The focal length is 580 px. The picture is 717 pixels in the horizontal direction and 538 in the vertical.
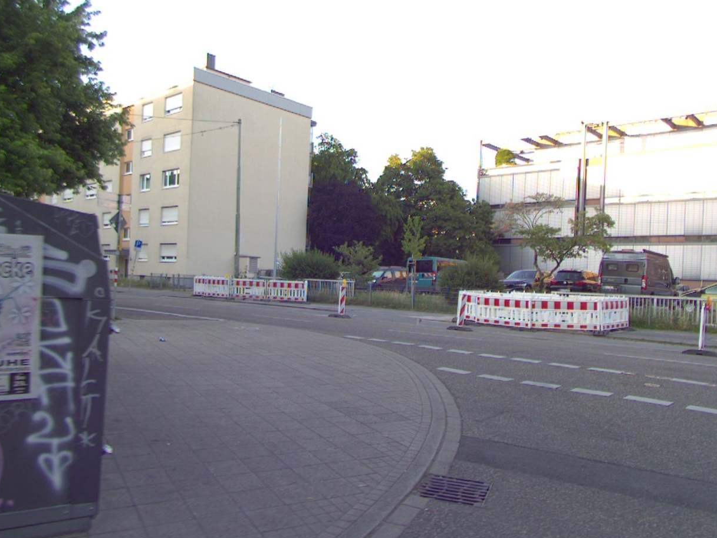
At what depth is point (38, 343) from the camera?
299cm

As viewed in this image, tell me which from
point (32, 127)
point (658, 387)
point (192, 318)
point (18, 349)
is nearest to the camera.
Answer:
point (18, 349)

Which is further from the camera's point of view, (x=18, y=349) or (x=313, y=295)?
(x=313, y=295)

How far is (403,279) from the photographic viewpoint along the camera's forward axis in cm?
3061

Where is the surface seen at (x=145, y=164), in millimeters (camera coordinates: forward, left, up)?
(46604, 17381, 8190)

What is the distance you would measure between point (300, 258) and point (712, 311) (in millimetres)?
20606

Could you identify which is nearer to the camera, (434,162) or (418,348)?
(418,348)

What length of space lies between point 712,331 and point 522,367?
1268 cm

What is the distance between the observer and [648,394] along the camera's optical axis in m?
7.16

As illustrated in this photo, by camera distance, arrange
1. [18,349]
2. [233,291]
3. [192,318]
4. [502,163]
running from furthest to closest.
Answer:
1. [502,163]
2. [233,291]
3. [192,318]
4. [18,349]

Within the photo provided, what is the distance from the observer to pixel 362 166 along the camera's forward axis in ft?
199

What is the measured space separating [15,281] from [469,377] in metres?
6.26

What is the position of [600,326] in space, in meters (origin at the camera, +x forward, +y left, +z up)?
(18.81, -7.65, -1.76)

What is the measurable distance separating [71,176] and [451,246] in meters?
42.8

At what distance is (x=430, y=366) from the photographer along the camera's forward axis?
352 inches

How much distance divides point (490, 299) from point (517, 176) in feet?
154

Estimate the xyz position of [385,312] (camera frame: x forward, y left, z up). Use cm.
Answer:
(2271, -102, -164)

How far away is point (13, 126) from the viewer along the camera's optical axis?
1556 cm

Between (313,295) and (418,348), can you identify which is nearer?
(418,348)

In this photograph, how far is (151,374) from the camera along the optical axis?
703 centimetres

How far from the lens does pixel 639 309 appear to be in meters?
21.8

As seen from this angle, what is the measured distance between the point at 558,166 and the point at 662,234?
12.2m

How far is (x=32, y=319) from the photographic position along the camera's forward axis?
2.96 m
